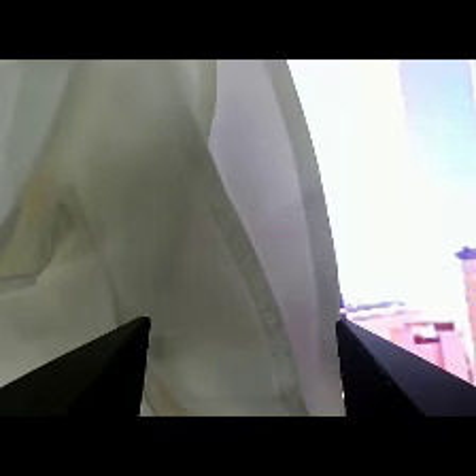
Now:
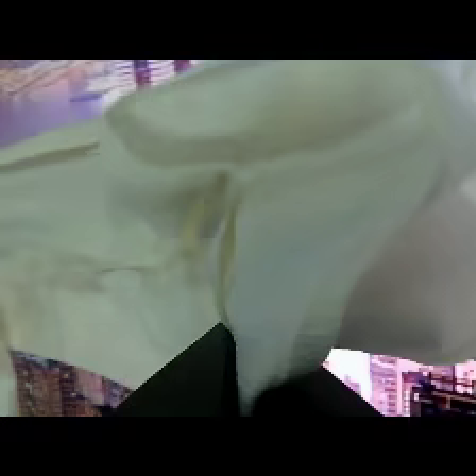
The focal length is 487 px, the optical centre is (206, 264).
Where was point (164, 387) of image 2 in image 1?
on the gripper
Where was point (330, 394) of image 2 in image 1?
on the gripper
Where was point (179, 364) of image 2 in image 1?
on the gripper
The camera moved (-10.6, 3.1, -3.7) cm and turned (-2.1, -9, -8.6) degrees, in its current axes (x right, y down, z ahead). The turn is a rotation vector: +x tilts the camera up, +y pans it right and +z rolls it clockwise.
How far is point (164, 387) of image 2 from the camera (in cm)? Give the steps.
Same point in image 1: it moves with the camera, so can't triangulate
Estimated depth ≈ 11.4 cm
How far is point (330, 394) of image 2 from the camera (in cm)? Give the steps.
Same point in image 1: it moves with the camera, so can't triangulate
Estimated depth ≈ 11.2 cm
